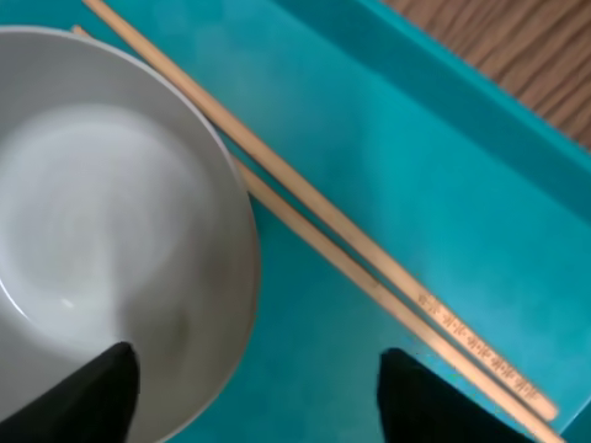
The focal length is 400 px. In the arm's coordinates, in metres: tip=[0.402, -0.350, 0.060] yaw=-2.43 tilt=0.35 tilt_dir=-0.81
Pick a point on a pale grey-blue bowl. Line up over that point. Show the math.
Pale grey-blue bowl: pixel (49, 211)
Going straight down, the gripper lands at: (260, 292)
Offset right in the image ≈ -0.080 m
Offset up in the image ≈ 0.032 m
Image right, in the arm's axes = (cos(yaw), sin(yaw)) = (cos(-2.43), sin(-2.43)) = (-0.757, -0.653)
Image up, in the arm's axes = (-sin(yaw), cos(yaw)) = (0.653, -0.757)
Move = offset right × image right + offset up × image up = -0.080 × (-0.757, -0.653) + 0.032 × (0.653, -0.757) = (0.081, 0.028) m
Goal = tip + move = (0.402, -0.350) + (0.081, 0.028) = (0.483, -0.322) m
Length of the move = √(0.081² + 0.028²) = 0.086 m
Lined up already (within 0.02 m)? 0.086 ≥ 0.02, so no
